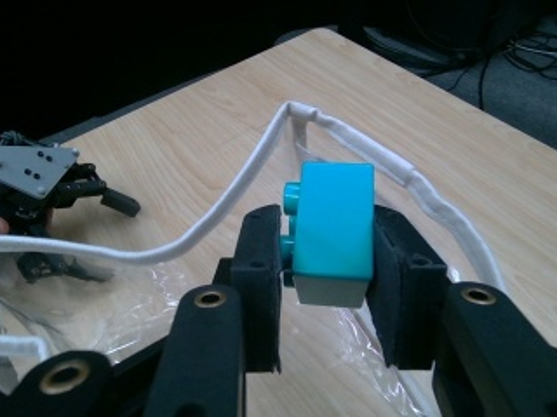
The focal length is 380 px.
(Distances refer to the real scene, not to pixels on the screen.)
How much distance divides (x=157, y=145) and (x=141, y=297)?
0.224 meters

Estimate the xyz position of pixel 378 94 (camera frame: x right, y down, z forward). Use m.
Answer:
(0.143, -0.163, 0.536)

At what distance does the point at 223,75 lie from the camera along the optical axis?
59.9 cm

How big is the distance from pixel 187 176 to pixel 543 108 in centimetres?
154.6

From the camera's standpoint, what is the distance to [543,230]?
37.4 centimetres

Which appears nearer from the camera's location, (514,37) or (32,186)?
(32,186)

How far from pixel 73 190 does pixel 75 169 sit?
0.023 m

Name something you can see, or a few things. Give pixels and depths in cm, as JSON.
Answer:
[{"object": "brick", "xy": [335, 228], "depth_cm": 9.6}]

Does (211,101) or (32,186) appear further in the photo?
(211,101)

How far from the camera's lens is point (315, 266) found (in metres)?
0.092

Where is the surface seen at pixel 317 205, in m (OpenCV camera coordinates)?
(0.011, -0.001, 0.102)

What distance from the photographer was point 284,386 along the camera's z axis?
30.8 centimetres

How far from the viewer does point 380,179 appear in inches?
17.19

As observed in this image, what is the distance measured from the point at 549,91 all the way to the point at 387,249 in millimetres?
1848

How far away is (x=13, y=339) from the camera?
149 millimetres

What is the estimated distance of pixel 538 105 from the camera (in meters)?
1.454

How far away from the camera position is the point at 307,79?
1.888 feet

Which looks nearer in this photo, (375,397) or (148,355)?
(148,355)
